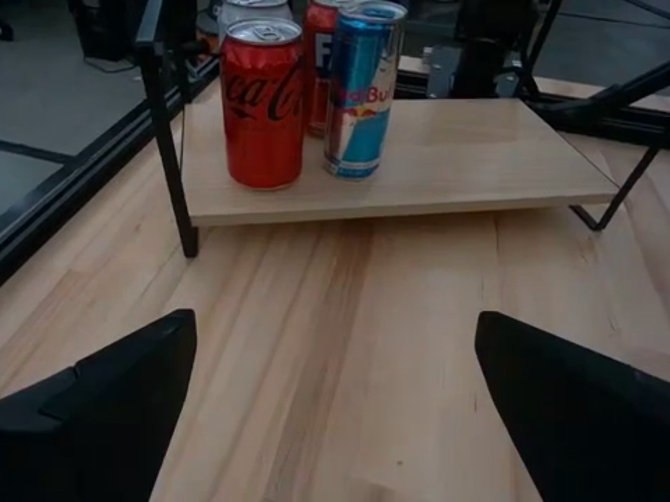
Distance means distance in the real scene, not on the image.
how far away is the spot at pixel x=295, y=201 from the spot at pixel x=69, y=126
Approximately 229.8 cm
Depth comparison between the spot at pixel x=69, y=126 and the spot at pixel x=443, y=117: which is farther?
The spot at pixel x=69, y=126
is the spot at pixel x=295, y=201 behind the spot at pixel x=337, y=473 depth-wise
(Y/N)
Y
In the actual world, the spot at pixel x=337, y=473 is how far from the spot at pixel x=525, y=431?
Approximately 20.2 cm
